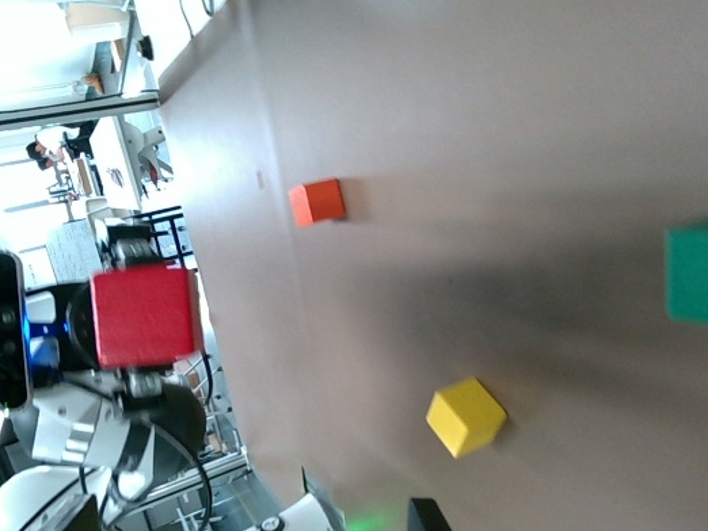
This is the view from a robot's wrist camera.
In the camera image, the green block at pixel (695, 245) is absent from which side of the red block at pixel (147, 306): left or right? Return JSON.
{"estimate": "left"}

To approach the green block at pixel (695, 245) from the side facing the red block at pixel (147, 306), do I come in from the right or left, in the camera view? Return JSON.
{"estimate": "left"}

